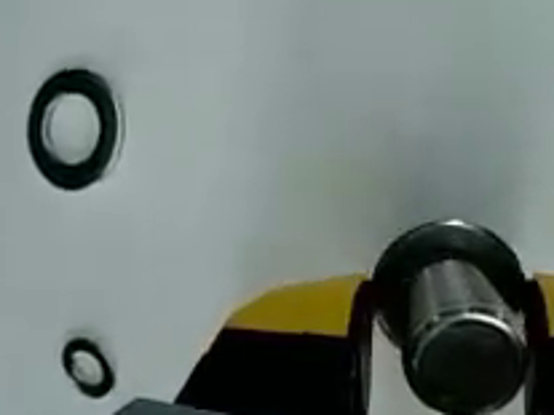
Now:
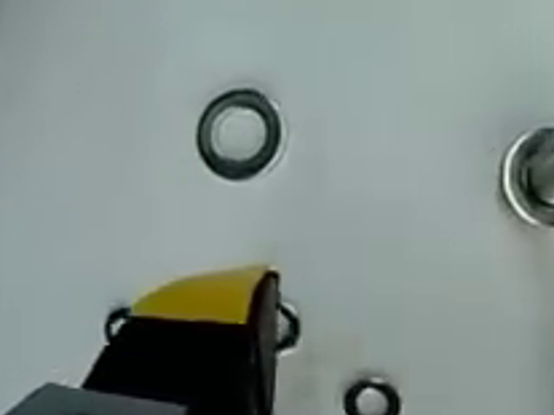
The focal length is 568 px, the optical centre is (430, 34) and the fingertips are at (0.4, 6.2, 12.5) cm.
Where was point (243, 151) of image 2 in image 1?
[75, 152]
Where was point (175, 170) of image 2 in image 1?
[7, 170]
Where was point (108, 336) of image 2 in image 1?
out of view
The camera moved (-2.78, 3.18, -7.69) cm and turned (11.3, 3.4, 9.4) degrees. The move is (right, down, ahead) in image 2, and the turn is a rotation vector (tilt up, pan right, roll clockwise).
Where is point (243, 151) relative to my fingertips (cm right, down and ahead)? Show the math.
Match in image 1: (75, 152)
Lens distortion: too large to triangulate
Depth by eye ≈ 19.9 cm
Right of the camera ≈ -6.9 cm
Down from the camera ≈ 4.3 cm
Offset = (right, down, depth) − fingertips = (-6.9, 4.3, 19.9) − (0.4, 6.2, 12.5) = (-7.3, -1.9, 7.4) cm
Between the fingers? no
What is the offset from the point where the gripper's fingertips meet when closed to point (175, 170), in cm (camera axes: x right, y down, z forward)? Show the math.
Match in image 1: (7, 170)
Lens distortion: too large to triangulate
Depth by eye ≈ 19.5 cm
Right of the camera ≈ -9.6 cm
Down from the camera ≈ 5.1 cm
Offset = (right, down, depth) − fingertips = (-9.6, 5.1, 19.5) − (0.4, 6.2, 12.5) = (-10.0, -1.1, 7.0) cm
Between the fingers? no
